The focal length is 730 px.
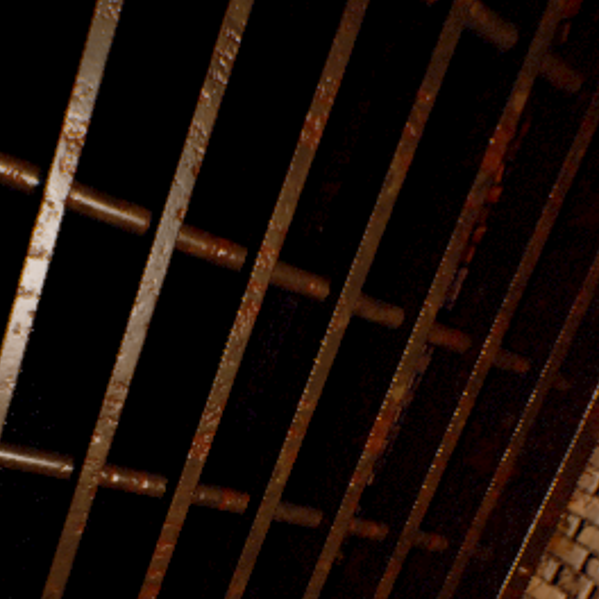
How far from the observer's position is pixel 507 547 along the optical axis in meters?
2.82

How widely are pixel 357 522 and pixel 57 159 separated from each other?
5.09ft

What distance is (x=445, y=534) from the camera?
9.07ft

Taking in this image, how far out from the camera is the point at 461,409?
8.38ft

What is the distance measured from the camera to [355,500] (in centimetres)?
240

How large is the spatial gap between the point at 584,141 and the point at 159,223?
4.65 feet

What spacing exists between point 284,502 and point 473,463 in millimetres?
811

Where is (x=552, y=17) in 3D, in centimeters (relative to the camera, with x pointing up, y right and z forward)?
(76, 69, 244)

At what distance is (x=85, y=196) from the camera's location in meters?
1.91

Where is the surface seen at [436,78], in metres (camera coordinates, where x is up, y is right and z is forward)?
(0.58, 0.36, 2.28)

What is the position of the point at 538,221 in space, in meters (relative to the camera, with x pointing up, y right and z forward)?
(0.21, 0.74, 2.56)

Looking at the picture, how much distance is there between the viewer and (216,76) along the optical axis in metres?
1.97

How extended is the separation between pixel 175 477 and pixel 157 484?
7 cm

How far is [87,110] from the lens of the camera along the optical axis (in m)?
1.82

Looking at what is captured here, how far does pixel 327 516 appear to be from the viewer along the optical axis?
7.93 feet

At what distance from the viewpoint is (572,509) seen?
9.21 feet

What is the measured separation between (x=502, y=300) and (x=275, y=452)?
91 centimetres
